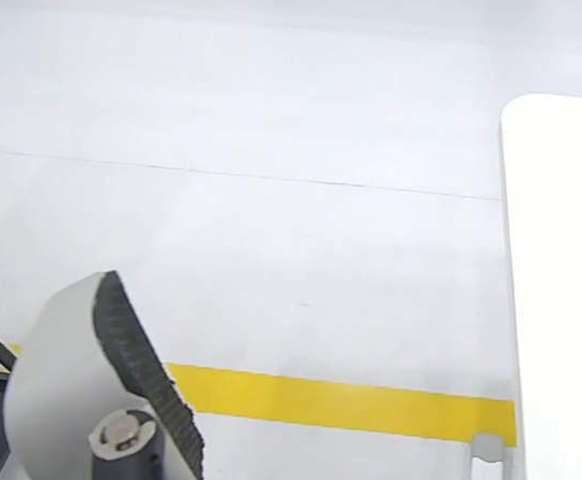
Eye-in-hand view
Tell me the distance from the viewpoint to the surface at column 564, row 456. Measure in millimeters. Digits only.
238
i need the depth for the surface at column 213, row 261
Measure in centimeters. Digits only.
127.2
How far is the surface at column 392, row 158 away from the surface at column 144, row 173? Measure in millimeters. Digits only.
672
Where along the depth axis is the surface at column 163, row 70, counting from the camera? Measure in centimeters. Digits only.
183.9
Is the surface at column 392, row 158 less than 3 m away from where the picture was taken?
yes
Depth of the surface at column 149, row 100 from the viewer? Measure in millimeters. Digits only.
1730
